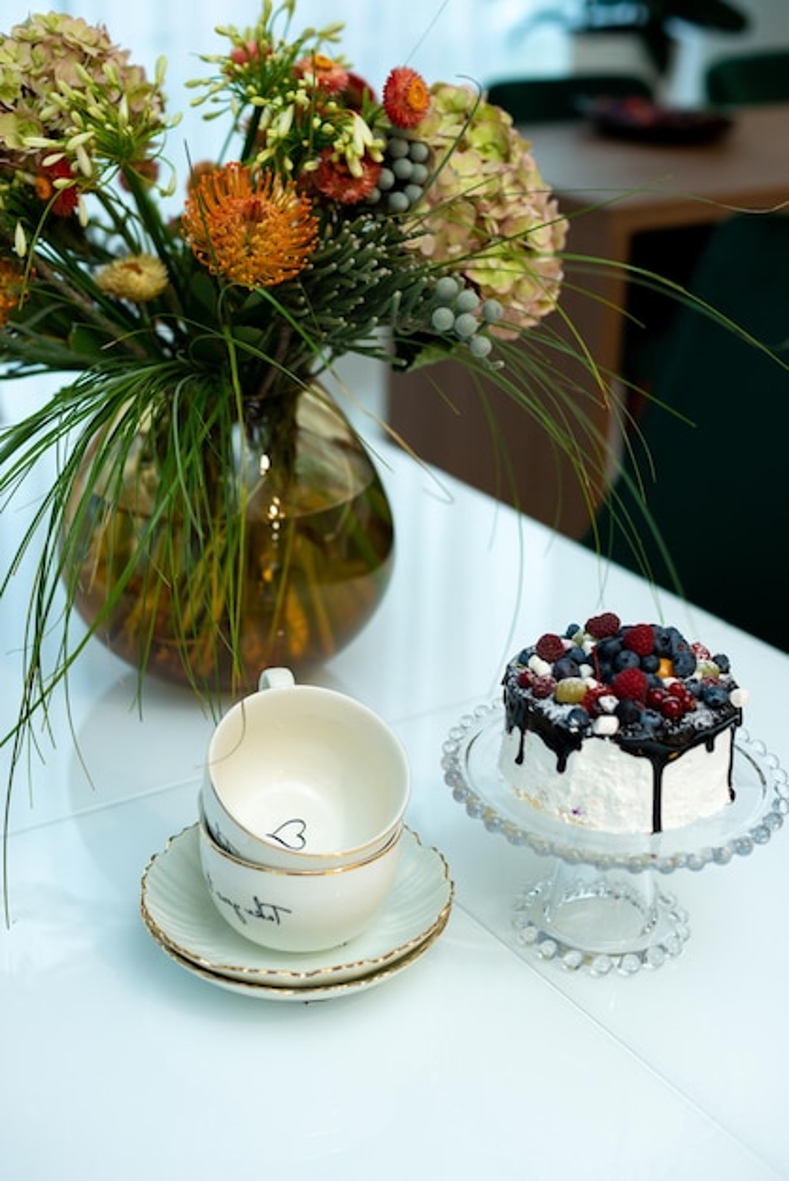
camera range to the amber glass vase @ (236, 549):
1.40 meters
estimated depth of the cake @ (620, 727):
1.21 meters
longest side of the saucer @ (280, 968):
0.15 meters
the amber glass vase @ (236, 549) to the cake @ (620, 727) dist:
0.30 meters
